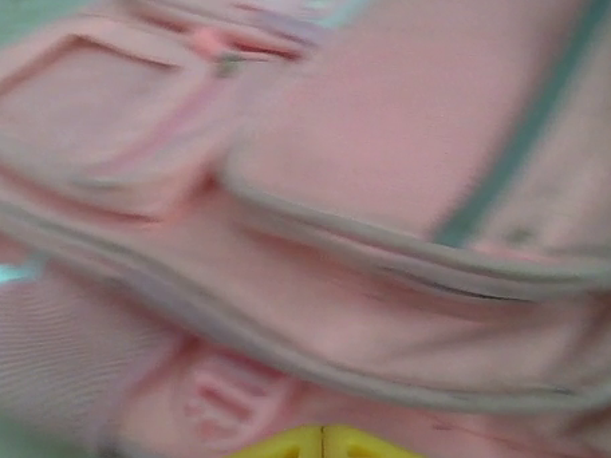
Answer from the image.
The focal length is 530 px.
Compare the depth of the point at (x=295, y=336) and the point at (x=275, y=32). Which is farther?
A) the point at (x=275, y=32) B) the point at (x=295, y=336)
A
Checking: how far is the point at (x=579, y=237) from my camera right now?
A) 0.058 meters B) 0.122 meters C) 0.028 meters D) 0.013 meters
B
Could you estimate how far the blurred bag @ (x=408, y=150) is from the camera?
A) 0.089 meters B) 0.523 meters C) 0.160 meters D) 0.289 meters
C
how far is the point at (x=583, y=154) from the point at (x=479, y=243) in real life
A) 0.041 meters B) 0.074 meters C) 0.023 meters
A
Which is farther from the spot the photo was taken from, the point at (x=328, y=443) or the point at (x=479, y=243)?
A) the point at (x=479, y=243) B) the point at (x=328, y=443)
A
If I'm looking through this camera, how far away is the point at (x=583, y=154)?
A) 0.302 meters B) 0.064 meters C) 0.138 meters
C
